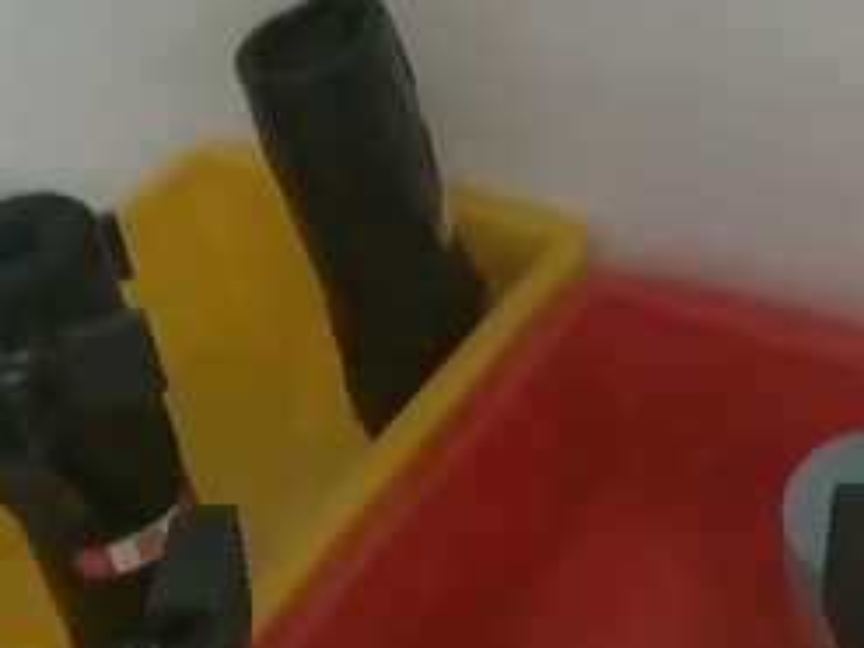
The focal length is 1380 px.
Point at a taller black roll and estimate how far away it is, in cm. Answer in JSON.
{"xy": [323, 68], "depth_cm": 36.3}
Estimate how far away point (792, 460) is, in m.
0.405
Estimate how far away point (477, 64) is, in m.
0.436
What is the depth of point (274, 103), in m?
0.370
